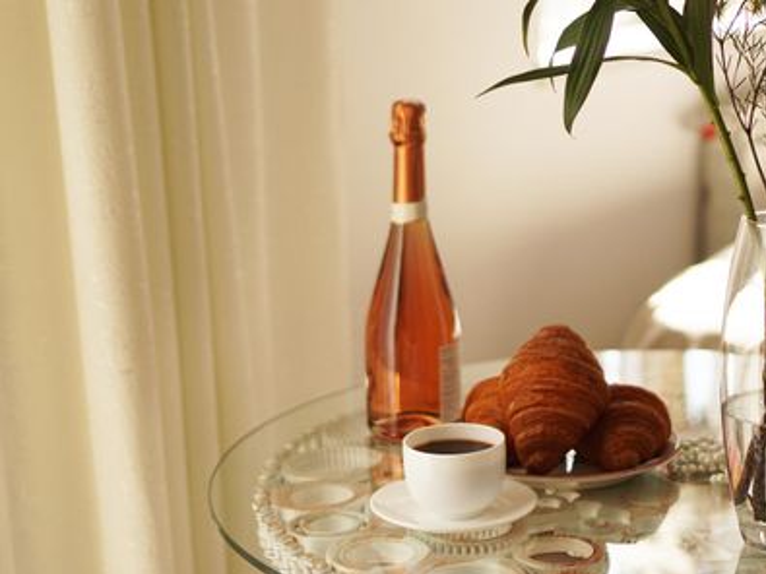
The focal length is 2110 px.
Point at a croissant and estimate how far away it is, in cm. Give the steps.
Pixel: (551, 396)
Opposite edges: (536, 472), (565, 326)
Apparent size = √((565 − 536)² + (472 − 326)²) = 149 px
Actual size ≈ 12.6 cm
Depth = focal length × actual size / apparent size = 2110 × 12.6 / 149 = 178.4 cm
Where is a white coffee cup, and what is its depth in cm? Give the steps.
Pixel: (454, 468)
Opposite edges: (404, 472), (505, 466)
Apparent size = √((505 − 404)² + (472 − 466)²) = 101 px
Actual size ≈ 8.1 cm
Depth = focal length × actual size / apparent size = 2110 × 8.1 / 101 = 169.2 cm
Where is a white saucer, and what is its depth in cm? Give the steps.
Pixel: (419, 518)
Opposite edges: (371, 509), (532, 509)
Apparent size = 532 − 371 = 161 px
Actual size ≈ 13.2 cm
Depth = focal length × actual size / apparent size = 2110 × 13.2 / 161 = 173.0 cm
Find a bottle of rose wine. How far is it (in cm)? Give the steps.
Pixel: (412, 303)
Opposite edges: (408, 101), (412, 427)
Apparent size = √((412 − 408)² + (427 − 101)²) = 326 px
Actual size ≈ 30.0 cm
Depth = focal length × actual size / apparent size = 2110 × 30.0 / 326 = 194.2 cm
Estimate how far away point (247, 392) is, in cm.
219.3
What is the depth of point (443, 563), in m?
1.660
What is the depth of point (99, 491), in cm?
197.3
